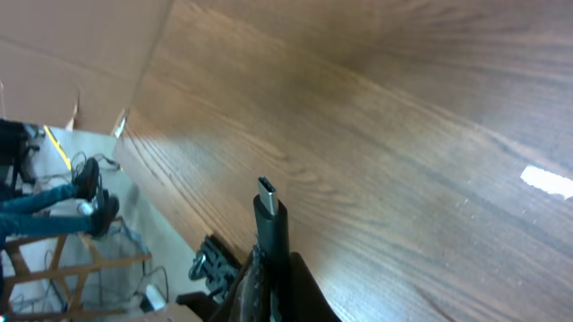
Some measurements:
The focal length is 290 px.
Is it the point at column 532, row 180 or the point at column 52, row 129 that's farther from the camera? -> the point at column 52, row 129
Work out which of the point at column 554, row 266 and the point at column 325, row 244 is closer to the camera. -> the point at column 554, row 266
What distance is the point at column 465, row 147 from the camera at? Roughly is fine. Write numbers in words. -> thirty-five centimetres
Compared with the point at column 320, row 237, is the point at column 556, row 191 farther from the camera? Answer yes or no. -> no
Not the pixel distance, the real one: how far is the point at column 52, row 129 from the point at column 532, row 180? Roughly is fine. Write numbers in words. -> three hundred seventy-five centimetres
Please estimate how far the point at column 554, row 266 lies from the point at column 320, row 237. Roughly is fine. Write numbers in words. -> twenty-six centimetres
